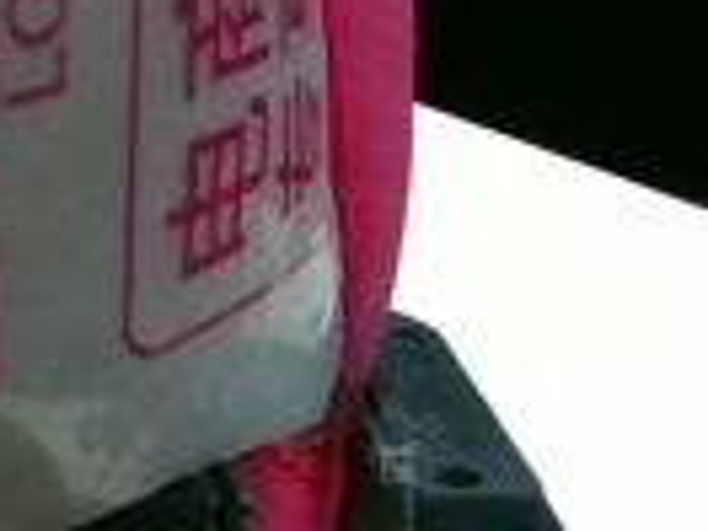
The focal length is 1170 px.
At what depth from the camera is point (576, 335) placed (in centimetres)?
30.5

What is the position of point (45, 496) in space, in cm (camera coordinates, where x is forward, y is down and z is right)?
(7.2, 1.5, -2.0)

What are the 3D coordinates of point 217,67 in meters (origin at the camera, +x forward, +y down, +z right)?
(0.065, -0.011, -0.008)

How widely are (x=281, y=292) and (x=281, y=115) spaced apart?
0.013 meters

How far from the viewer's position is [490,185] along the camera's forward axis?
1.239ft

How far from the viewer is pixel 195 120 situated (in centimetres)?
6.5

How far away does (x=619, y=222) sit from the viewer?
0.370 meters

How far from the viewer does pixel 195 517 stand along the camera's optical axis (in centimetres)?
7.7

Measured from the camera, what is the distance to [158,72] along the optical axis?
6.2cm

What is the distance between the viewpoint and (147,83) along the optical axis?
0.203 ft

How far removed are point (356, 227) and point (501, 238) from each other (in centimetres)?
26.7

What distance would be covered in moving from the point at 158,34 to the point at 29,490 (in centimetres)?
3.0

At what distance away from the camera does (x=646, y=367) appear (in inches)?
11.71

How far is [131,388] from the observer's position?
7.1 centimetres

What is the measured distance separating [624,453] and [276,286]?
204mm

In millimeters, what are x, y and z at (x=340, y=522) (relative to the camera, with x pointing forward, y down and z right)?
(91, 20, -1)
